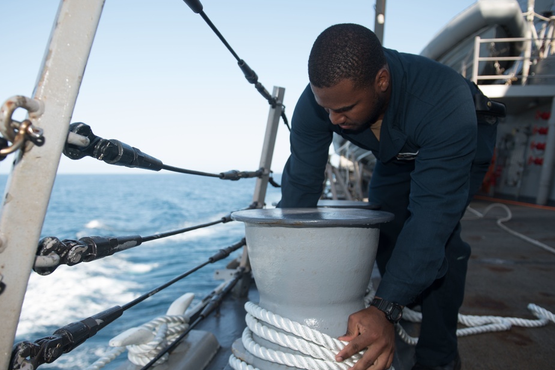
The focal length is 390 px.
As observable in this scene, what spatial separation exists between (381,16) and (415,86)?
2.52 meters

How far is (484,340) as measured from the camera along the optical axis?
175 cm

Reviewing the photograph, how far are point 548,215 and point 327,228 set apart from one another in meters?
6.72

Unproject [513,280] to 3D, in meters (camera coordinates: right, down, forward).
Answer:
(1.59, 0.64, 2.62)

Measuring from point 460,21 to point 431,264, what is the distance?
9.20 m

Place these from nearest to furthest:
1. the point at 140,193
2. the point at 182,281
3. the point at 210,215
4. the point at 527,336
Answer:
the point at 527,336 < the point at 182,281 < the point at 210,215 < the point at 140,193

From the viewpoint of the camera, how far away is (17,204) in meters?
0.63

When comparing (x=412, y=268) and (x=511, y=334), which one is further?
(x=511, y=334)

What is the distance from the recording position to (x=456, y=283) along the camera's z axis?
1.48 meters

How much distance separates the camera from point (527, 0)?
10.4m

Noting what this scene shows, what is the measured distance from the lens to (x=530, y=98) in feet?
26.5

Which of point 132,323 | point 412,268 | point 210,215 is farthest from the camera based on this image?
point 210,215

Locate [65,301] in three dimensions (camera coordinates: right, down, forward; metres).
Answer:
(-2.70, 1.48, 5.01)

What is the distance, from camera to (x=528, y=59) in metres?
7.87

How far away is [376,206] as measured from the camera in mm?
1639

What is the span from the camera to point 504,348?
1.67 meters

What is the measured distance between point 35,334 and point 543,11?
11.6 metres

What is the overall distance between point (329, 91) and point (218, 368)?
110 centimetres

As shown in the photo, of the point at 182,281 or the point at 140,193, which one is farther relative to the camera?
the point at 140,193

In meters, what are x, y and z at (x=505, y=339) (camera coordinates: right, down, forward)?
(1.02, 0.69, 1.75)

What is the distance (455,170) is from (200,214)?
1634cm

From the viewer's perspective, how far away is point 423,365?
1423 millimetres

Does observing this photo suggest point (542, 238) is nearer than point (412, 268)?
No
